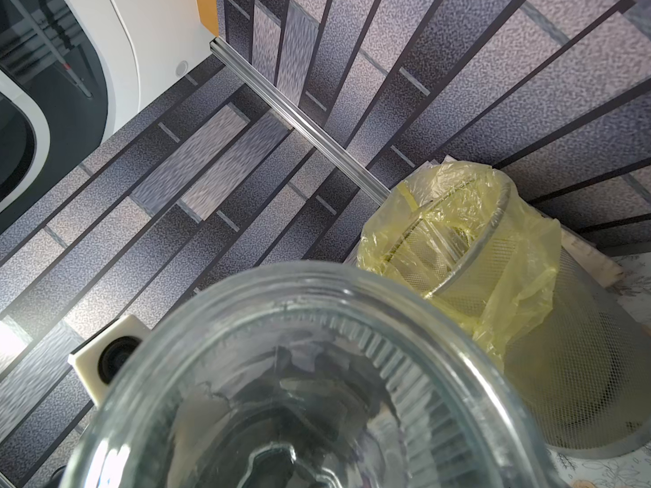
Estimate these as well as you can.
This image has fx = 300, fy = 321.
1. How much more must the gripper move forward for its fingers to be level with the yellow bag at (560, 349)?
16.4 cm
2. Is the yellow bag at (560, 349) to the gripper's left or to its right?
Right
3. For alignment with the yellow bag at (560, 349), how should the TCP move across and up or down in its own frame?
27.2 cm right; 15.9 cm down
